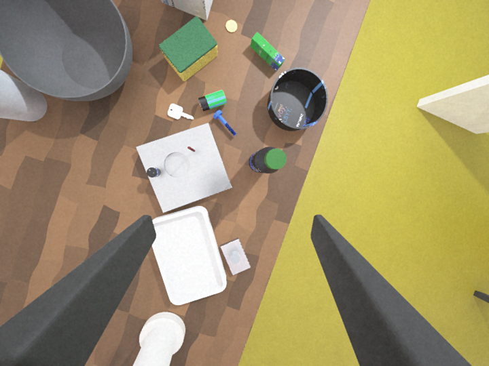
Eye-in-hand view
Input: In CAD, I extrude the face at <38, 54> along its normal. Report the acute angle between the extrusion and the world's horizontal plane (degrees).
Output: 39°
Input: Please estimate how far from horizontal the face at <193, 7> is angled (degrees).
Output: 90°
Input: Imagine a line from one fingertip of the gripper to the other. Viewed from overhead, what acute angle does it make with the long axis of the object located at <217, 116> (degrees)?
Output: 48°
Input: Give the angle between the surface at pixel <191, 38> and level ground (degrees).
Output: 0°
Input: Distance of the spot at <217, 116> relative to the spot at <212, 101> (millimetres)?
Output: 28 mm
